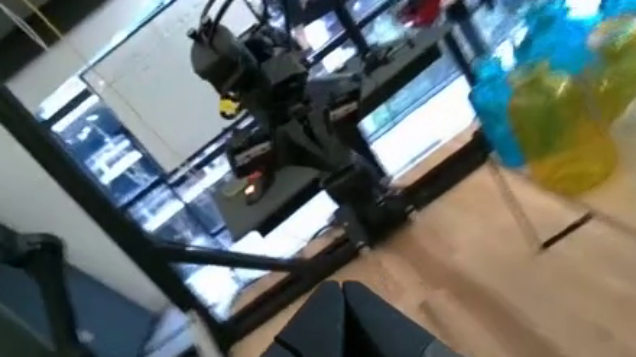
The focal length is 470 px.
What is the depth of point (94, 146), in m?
3.56
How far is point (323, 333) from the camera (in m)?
0.08
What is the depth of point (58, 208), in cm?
314.3
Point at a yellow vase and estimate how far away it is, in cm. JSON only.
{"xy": [564, 139], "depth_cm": 37.9}
